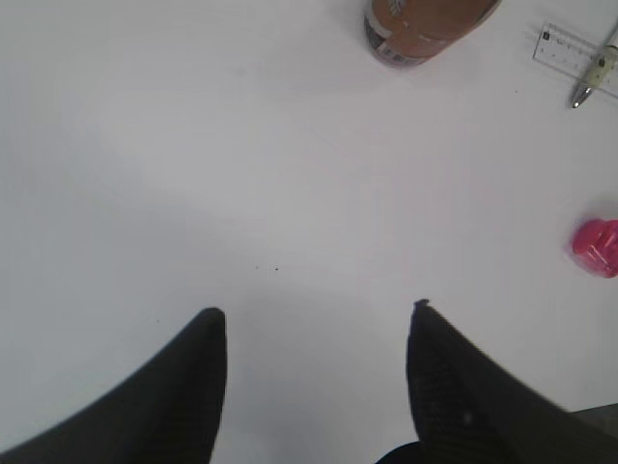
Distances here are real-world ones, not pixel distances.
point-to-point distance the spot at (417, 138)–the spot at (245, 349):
185 mm.
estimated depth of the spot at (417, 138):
333 mm.
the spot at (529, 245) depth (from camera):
352 mm.
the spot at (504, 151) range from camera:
346 mm.
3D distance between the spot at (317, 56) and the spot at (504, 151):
151 mm.
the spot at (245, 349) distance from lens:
313 mm.
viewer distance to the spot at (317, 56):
318 mm.
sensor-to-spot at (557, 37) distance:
351 mm.
